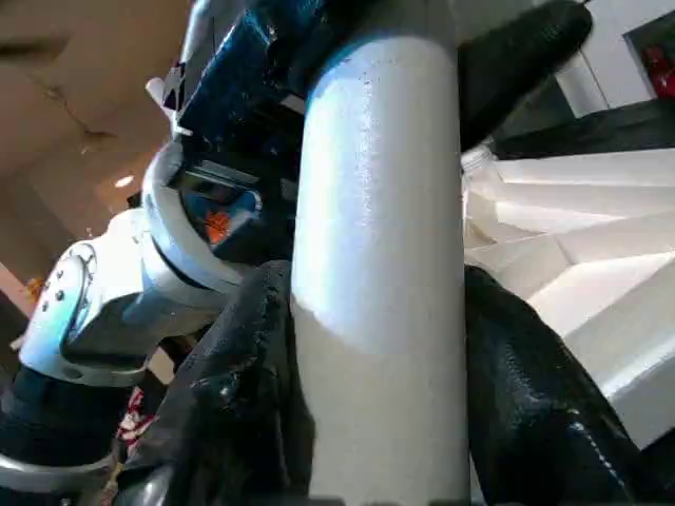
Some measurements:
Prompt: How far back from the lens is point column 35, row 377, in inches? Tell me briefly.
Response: 9.2 in.

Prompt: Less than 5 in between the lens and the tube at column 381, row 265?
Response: yes

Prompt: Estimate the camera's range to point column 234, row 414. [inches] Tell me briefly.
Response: It's about 2.6 in away.

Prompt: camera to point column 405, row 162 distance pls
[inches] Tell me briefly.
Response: It's roughly 3.7 in from the lens.

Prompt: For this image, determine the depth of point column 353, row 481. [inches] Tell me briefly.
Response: I'd say 2.9 in.

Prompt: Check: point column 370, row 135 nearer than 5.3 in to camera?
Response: yes

